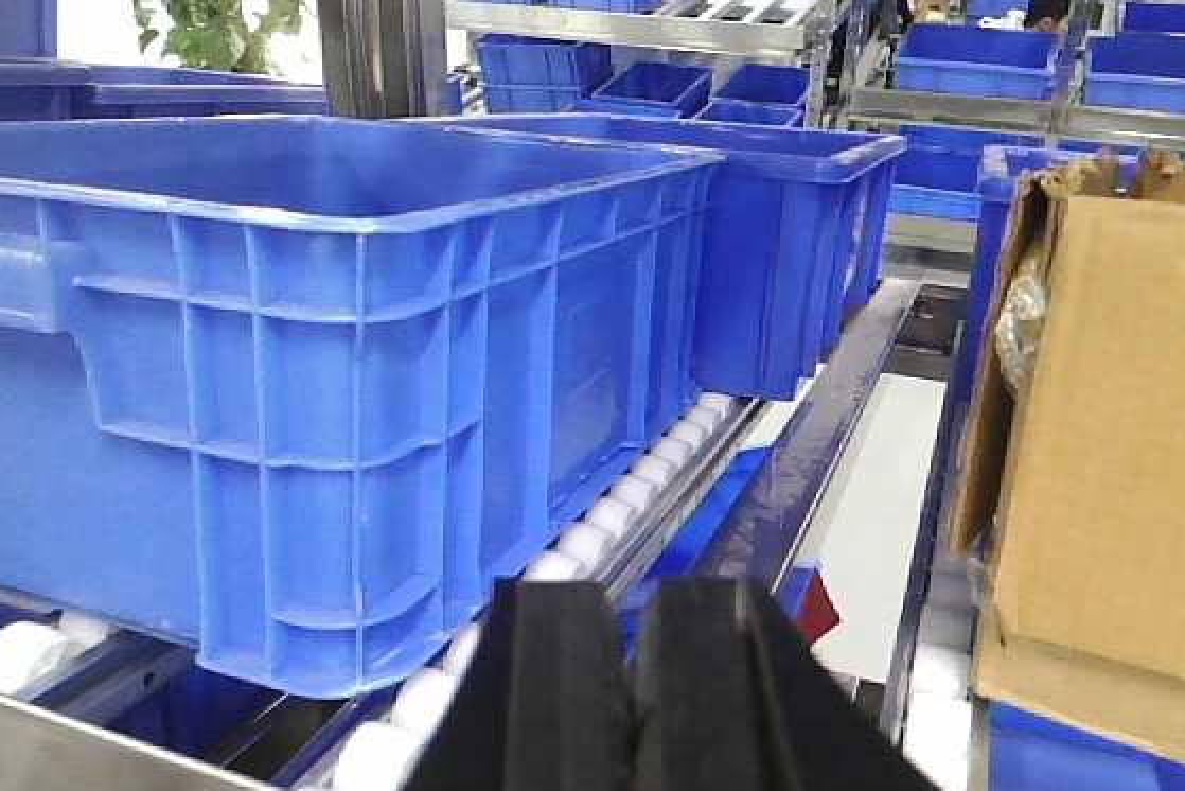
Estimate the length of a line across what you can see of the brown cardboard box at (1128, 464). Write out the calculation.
True size: about 15.7 cm
Endpoints: (1128, 200), (1128, 662)
Apparent size = 662 - 200 = 462 px
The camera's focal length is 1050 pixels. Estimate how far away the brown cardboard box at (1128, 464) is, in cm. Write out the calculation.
Depth = focal length * true size / apparent size = 1050 * 15.7 / 462 = 35.7 cm
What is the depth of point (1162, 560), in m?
0.354
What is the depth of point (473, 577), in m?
0.403
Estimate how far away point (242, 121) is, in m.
0.692
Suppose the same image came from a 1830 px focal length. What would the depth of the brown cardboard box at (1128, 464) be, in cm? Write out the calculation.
Depth = focal length * true size / apparent size = 1830 * 15.7 / 462 = 62.2 cm
